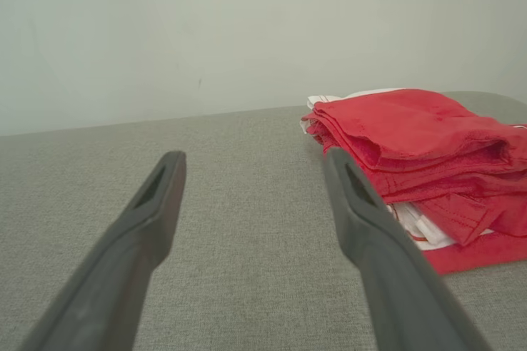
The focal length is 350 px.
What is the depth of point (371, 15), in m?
0.571
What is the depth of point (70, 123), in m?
0.675
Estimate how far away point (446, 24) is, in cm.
57.5
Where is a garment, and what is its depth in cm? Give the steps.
Location: (487, 225)
Endpoints: (467, 269), (510, 126)
Apparent size = √((510 − 467)² + (269 − 126)²) = 149 px
Physical size ≈ 10.2 cm
Depth = focal length × physical size ÷ apparent size = 350 × 10.2 ÷ 149 = 24.0 cm
